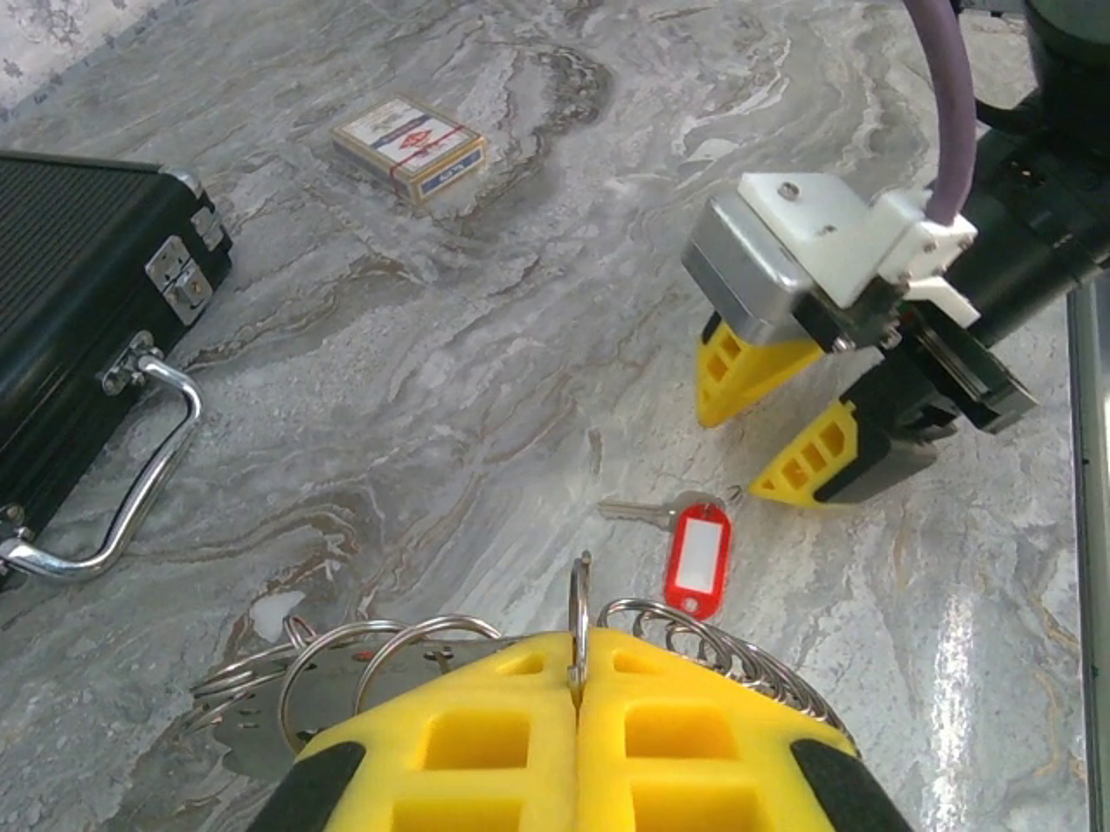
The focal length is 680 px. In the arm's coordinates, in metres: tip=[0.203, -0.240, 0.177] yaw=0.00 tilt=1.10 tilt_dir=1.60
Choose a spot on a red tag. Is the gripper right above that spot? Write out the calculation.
Red tag: at (703, 529)
Spot straight below the gripper: (608, 821)
Offset right in the image ~ 0.043 m
Offset up in the image ~ 0.103 m
Image right, in the arm's axes = (cos(yaw), sin(yaw)) = (cos(0.00), sin(0.00)) = (1.000, 0.000)
Image up, in the arm's axes = (-sin(yaw), cos(yaw)) = (0.000, 1.000)
Move = offset right * image right + offset up * image up = 0.043 * (1.000, 0.000) + 0.103 * (0.000, 1.000) = (0.043, 0.103) m
Target = tip + move = (0.203, -0.240) + (0.043, 0.103) = (0.246, -0.137) m
Distance to move = sqrt(0.043**2 + 0.103**2) = 0.112 m
Lined up (within 0.02 m)? 0.112 >= 0.02, so no
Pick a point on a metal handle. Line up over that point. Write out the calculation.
Metal handle: at (21, 555)
Spot straight below the gripper: (608, 821)
Offset right in the image ~ -0.223 m
Offset up in the image ~ 0.086 m
Image right, in the arm's axes = (cos(yaw), sin(yaw)) = (cos(0.00), sin(0.00)) = (1.000, 0.000)
Image up, in the arm's axes = (-sin(yaw), cos(yaw)) = (0.000, 1.000)
Move = offset right * image right + offset up * image up = -0.223 * (1.000, 0.000) + 0.086 * (0.000, 1.000) = (-0.223, 0.086) m
Target = tip + move = (0.203, -0.240) + (-0.223, 0.086) = (-0.020, -0.154) m
Distance to move = sqrt((-0.223)**2 + 0.086**2) = 0.239 m
Lined up to begin with (within 0.02 m)? 0.239 >= 0.02, so no
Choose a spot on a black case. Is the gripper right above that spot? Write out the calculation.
Black case: at (113, 247)
Spot straight below the gripper: (608, 821)
Offset right in the image ~ -0.215 m
Offset up in the image ~ 0.219 m
Image right, in the arm's axes = (cos(yaw), sin(yaw)) = (cos(0.00), sin(0.00)) = (1.000, 0.000)
Image up, in the arm's axes = (-sin(yaw), cos(yaw)) = (0.000, 1.000)
Move = offset right * image right + offset up * image up = -0.215 * (1.000, 0.000) + 0.219 * (0.000, 1.000) = (-0.215, 0.219) m
Target = tip + move = (0.203, -0.240) + (-0.215, 0.219) = (-0.012, -0.021) m
Distance to move = sqrt((-0.215)**2 + 0.219**2) = 0.307 m
Lined up (within 0.02 m)? 0.307 >= 0.02, so no
